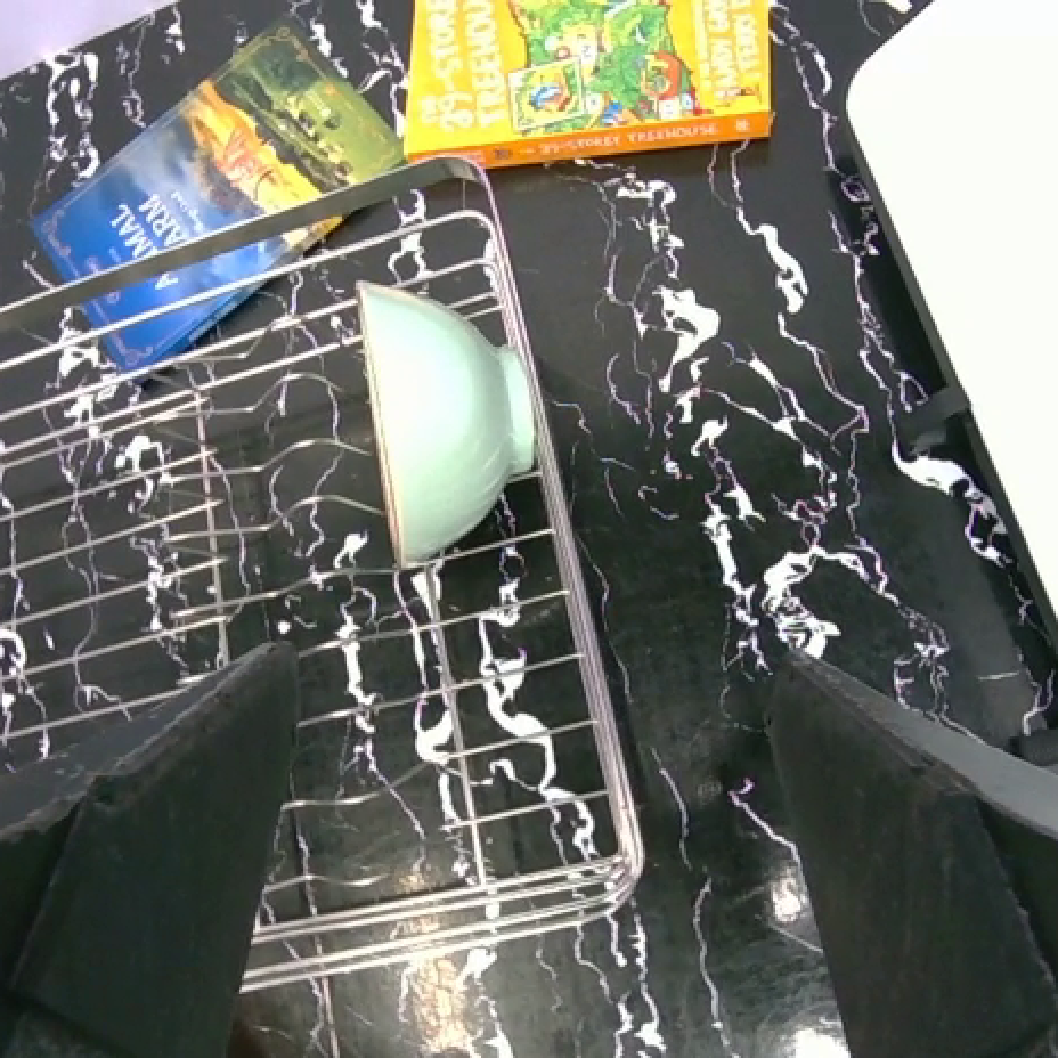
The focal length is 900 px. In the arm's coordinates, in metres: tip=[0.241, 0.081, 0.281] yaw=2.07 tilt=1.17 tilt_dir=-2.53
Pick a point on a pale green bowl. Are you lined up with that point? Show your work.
Pale green bowl: pixel (448, 393)
Spot straight below the gripper: (691, 763)
Offset right in the image ≈ -0.069 m
Offset up in the image ≈ 0.130 m
Image right, in the arm's axes = (cos(yaw), sin(yaw)) = (cos(2.07), sin(2.07)) = (-0.479, 0.878)
Image up, in the arm's axes = (-sin(yaw), cos(yaw)) = (-0.878, -0.479)
Move = offset right * image right + offset up * image up = -0.069 * (-0.479, 0.878) + 0.130 * (-0.878, -0.479) = (-0.081, -0.123) m
Goal = tip + move = (0.241, 0.081) + (-0.081, -0.123) = (0.160, -0.042) m
Length of the move = sqrt((-0.081)^2 + (-0.123)^2) = 0.147 m
Lined up (within 0.02 m)? 0.147 >= 0.02, so no
